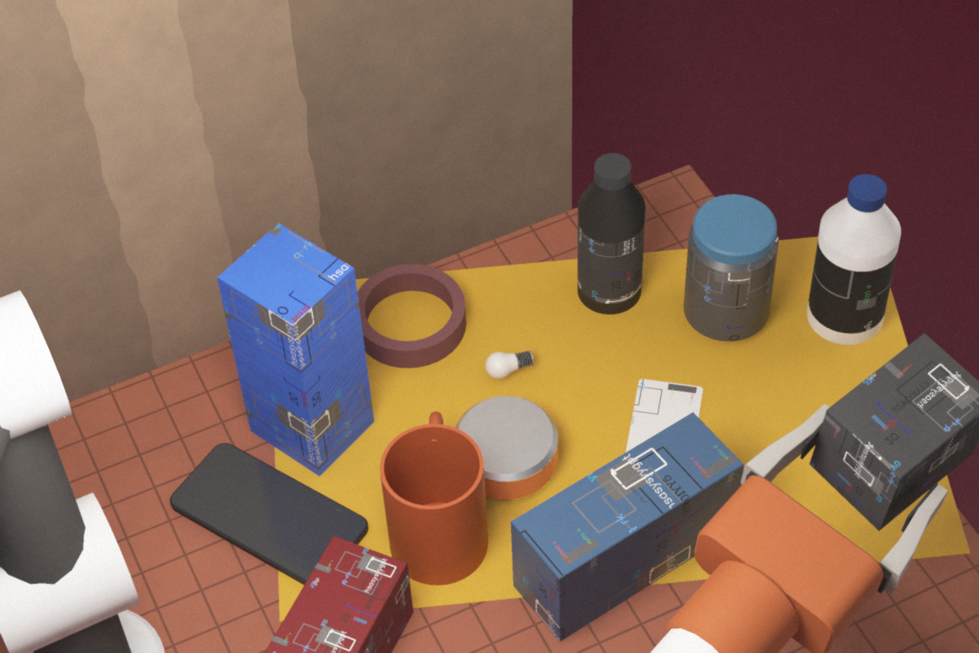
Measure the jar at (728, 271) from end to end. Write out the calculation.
Real size ≈ 12.8 cm
Edge pixels: (720, 340), (739, 195)
Size in pixels = √((739 - 720)² + (340 - 195)²) = 146 px
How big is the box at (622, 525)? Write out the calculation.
Real size ≈ 19.5 cm
Edge pixels: (519, 592), (734, 455)
Size in pixels = √((734 - 519)² + (592 - 455)²) = 255 px
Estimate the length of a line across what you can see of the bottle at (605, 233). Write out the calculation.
Real size ≈ 5.5 cm
Edge pixels: (577, 233), (643, 233)
Size in pixels = 643 - 577 = 66 px
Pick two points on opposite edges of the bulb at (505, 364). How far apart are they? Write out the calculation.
Real size ≈ 4.1 cm
Edge pixels: (485, 366), (533, 363)
Size in pixels = √((533 - 485)² + (366 - 363)²) = 48 px
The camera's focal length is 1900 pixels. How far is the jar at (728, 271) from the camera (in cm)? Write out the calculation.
Depth = focal length × real size / size in pixels = 1900 × 12.8 / 146 = 166.6 cm
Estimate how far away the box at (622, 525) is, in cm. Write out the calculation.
Depth = focal length × real size / size in pixels = 1900 × 19.5 / 255 = 145.3 cm
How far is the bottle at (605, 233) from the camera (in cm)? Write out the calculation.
Depth = focal length × real size / size in pixels = 1900 × 5.5 / 66 = 158.3 cm
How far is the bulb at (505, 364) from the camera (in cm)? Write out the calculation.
Depth = focal length × real size / size in pixels = 1900 × 4.1 / 48 = 162.3 cm
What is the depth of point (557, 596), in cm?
139.8
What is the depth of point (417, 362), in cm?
161.5
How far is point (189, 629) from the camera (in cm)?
146.5
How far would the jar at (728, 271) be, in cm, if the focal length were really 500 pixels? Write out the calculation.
Depth = focal length × real size / size in pixels = 500 × 12.8 / 146 = 43.8 cm
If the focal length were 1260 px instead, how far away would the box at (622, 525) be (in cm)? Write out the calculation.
Depth = focal length × real size / size in pixels = 1260 × 19.5 / 255 = 96.4 cm
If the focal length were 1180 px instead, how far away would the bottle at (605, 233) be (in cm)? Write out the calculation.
Depth = focal length × real size / size in pixels = 1180 × 5.5 / 66 = 98.3 cm
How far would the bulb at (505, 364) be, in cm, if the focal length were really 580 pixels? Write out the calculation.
Depth = focal length × real size / size in pixels = 580 × 4.1 / 48 = 49.5 cm
